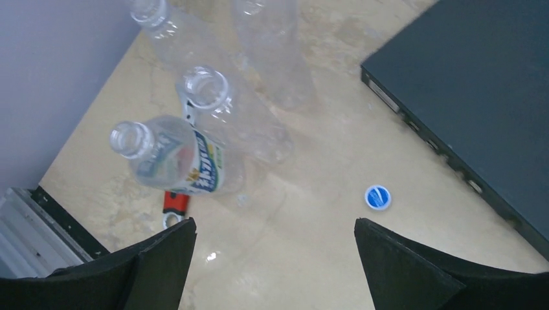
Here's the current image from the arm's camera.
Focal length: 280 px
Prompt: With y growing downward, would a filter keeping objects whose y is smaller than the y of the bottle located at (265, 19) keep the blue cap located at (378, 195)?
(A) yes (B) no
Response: (B) no

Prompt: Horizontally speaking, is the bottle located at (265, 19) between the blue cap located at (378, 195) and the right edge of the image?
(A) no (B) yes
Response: (A) no

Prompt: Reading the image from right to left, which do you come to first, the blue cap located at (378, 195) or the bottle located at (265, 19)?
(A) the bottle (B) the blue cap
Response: (B) the blue cap

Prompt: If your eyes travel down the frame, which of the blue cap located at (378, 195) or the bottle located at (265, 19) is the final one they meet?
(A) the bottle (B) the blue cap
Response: (B) the blue cap

